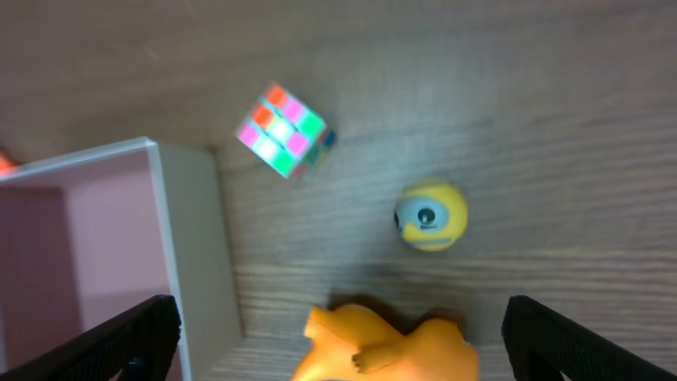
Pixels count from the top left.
3.9 centimetres of clearance, enough for the round toy near column 431, row 210? Answer in JSON.
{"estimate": false}
need distance the colourful puzzle cube near column 282, row 131 to the round toy near column 431, row 210
[cm] Answer in JSON.
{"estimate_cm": 13.2}
I'd like the distance from the camera to the round toy near column 431, row 210. [cm] Answer in JSON.
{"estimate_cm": 25.6}
What's the depth of the colourful puzzle cube near column 282, row 131 in this frame (cm)? Answer in JSON.
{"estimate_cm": 28.0}
